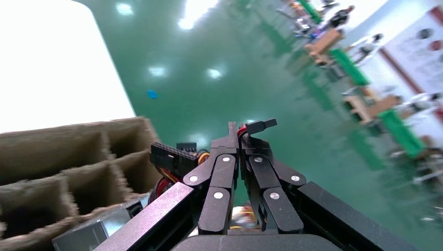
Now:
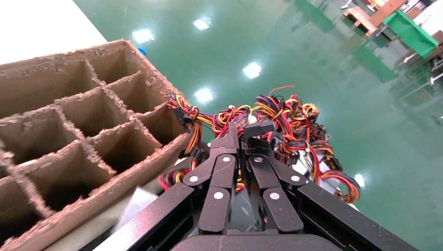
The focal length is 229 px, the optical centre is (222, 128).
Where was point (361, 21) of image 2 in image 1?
[358, 109]
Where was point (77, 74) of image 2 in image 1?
[89, 141]
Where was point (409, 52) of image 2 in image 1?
[397, 147]
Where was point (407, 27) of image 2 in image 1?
[398, 125]
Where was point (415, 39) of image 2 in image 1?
[405, 138]
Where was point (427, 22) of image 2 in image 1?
[416, 125]
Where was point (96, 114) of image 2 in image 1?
[95, 182]
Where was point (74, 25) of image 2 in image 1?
[100, 76]
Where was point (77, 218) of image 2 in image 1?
out of view
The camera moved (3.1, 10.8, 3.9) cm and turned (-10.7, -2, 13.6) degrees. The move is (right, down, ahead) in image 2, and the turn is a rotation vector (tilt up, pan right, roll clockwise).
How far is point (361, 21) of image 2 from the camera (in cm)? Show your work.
Match in image 1: (358, 109)
Lens distortion: small
Without the rotation = (358, 109) rotated by (10.7, 2, -13.6) degrees = (362, 29)
Parallax in y = 29 − 21 = 8 px, too small to triangulate
Depth by eye ≈ 325.0 cm
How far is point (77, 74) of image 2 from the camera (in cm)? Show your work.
Match in image 1: (89, 141)
Lens distortion: small
Without the rotation = (89, 141) rotated by (10.7, 2, -13.6) degrees = (102, 128)
Parallax in y = 128 − 74 = 54 px
Pixels from centre = 128 − 128 = 0 px
Depth = (focal length × move down − pixels from centre × move ahead) ÷ parallax = (229 × 10.8 − 0 × 3.9) ÷ 54 = (2473.2 − 0) ÷ 54 = 2473.2 ÷ 54 = 45.8 cm
